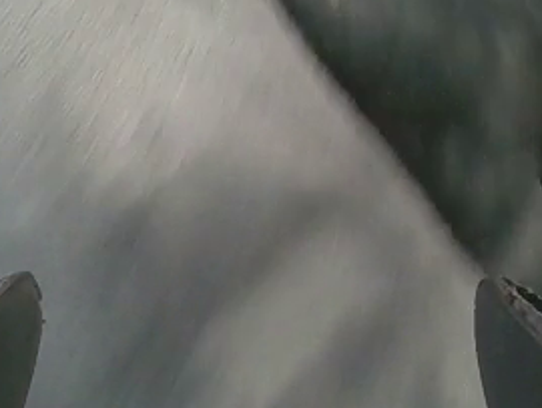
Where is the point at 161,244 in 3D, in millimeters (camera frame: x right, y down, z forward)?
(-26, 10, 191)

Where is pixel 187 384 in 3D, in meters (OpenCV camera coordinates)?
(-0.020, 0.042, 0.185)

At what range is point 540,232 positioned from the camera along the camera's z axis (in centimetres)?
23.0

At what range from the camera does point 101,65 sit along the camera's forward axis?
199 mm

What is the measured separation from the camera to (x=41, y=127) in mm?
191

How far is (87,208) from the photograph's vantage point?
0.618ft

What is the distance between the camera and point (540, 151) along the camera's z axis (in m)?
0.227

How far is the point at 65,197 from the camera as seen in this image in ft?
0.617

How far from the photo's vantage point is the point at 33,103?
0.192m

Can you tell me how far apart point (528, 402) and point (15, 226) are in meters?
0.123

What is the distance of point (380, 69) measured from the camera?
23.0 cm

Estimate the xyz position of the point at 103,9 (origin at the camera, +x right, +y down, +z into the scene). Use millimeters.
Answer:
(-43, -50, 204)

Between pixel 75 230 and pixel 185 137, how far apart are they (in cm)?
3.6

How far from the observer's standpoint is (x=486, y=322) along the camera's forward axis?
0.463ft

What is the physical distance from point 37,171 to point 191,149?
0.124 ft
